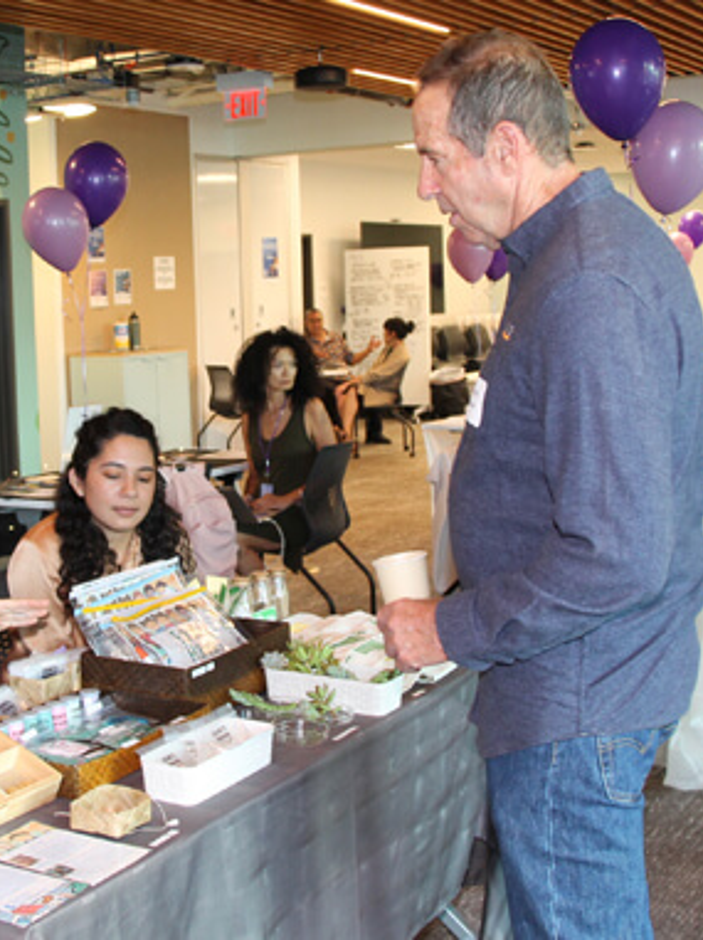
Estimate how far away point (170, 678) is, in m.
2.365
